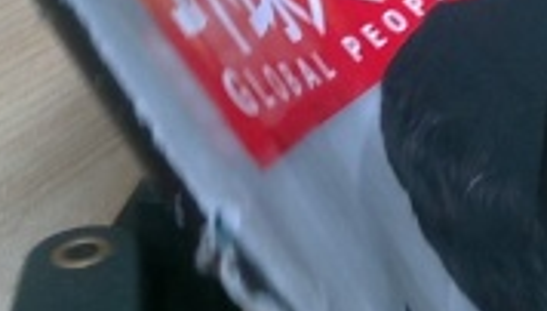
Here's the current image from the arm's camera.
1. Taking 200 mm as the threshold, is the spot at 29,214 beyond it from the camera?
no
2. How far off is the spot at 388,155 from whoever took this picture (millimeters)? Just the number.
137
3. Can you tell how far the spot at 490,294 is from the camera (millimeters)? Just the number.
127
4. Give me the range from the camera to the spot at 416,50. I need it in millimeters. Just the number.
153
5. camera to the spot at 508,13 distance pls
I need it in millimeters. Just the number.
163
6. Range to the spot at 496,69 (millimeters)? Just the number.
152
